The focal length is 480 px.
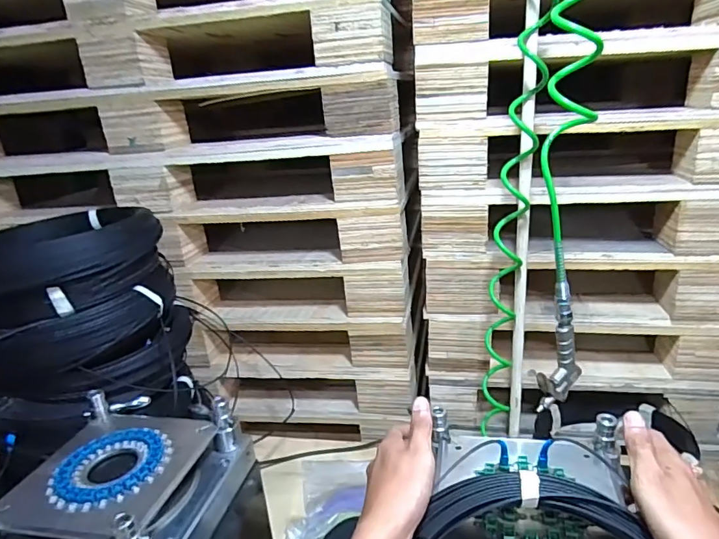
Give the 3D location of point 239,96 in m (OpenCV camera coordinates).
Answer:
(-0.223, -0.325, 0.916)

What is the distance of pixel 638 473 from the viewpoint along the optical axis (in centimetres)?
37.1

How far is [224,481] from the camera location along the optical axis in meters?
0.574

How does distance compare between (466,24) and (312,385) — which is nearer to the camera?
(466,24)

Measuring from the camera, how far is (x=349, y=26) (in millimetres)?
798

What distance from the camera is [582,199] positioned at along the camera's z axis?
812 millimetres

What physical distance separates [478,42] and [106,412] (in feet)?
2.521

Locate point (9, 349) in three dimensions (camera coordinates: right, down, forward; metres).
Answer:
(-0.519, 0.120, 0.747)

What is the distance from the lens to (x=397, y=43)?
3.032 ft

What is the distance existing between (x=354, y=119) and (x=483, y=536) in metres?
0.676

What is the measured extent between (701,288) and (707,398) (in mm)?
225

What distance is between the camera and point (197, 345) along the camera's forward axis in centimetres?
108.8

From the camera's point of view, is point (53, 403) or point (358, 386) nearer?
point (53, 403)

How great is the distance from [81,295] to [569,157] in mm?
1008

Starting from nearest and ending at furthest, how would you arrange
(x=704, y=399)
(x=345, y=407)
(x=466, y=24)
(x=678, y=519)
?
1. (x=678, y=519)
2. (x=466, y=24)
3. (x=704, y=399)
4. (x=345, y=407)

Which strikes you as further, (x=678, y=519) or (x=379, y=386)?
(x=379, y=386)

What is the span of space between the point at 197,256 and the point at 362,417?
51.1 centimetres

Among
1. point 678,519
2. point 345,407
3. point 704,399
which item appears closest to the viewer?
point 678,519

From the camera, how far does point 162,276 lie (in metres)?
0.929

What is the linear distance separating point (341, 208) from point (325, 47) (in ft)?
0.920

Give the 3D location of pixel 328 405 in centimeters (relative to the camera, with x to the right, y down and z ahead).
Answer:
(-6.9, 31.4, 111.4)

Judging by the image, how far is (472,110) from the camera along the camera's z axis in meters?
0.800

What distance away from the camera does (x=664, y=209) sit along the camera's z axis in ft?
2.716
